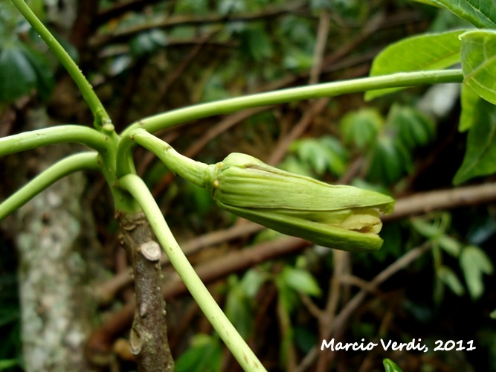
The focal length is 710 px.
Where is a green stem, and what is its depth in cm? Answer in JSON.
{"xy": [275, 100], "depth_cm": 14.5}
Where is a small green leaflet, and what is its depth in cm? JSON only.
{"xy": [416, 56], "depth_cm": 16.6}
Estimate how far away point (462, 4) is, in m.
0.14
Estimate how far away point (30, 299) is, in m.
0.25
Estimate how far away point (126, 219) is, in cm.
15.3
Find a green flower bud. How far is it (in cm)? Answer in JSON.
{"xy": [282, 198], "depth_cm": 13.4}
